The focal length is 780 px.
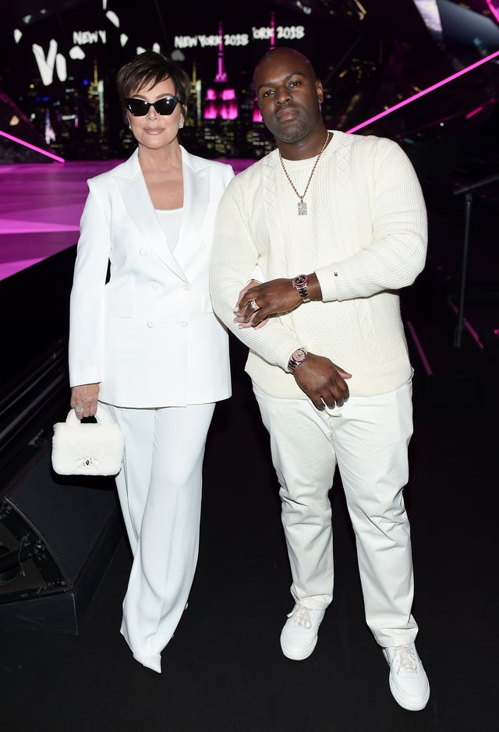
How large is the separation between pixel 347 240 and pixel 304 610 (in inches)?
45.4

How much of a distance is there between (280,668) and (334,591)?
45cm

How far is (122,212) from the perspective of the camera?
2041 millimetres

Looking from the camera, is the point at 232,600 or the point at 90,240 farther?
the point at 232,600

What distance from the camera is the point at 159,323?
81.7 inches

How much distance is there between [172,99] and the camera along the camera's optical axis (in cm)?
201

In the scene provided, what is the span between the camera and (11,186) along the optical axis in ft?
24.4

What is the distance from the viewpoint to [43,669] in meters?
2.28

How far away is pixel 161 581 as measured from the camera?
226 cm

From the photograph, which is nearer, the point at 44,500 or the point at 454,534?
the point at 44,500

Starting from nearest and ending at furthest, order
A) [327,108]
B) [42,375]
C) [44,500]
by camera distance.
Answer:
[44,500] → [42,375] → [327,108]

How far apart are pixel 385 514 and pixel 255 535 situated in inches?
44.3

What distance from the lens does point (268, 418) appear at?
2090 millimetres

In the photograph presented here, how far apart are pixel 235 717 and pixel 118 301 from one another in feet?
3.79

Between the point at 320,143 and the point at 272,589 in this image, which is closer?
the point at 320,143

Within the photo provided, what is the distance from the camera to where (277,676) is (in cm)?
223

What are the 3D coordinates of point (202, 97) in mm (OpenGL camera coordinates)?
(-746, 4240, -12258)

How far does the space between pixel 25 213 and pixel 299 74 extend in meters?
3.77

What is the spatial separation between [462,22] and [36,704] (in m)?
10.6

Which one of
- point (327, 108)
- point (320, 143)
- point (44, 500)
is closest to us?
point (320, 143)

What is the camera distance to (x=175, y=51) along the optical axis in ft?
40.3

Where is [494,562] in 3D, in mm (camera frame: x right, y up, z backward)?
(886, -710, -2801)

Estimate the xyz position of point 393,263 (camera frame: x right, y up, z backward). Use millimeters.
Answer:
(334, 237, -1802)
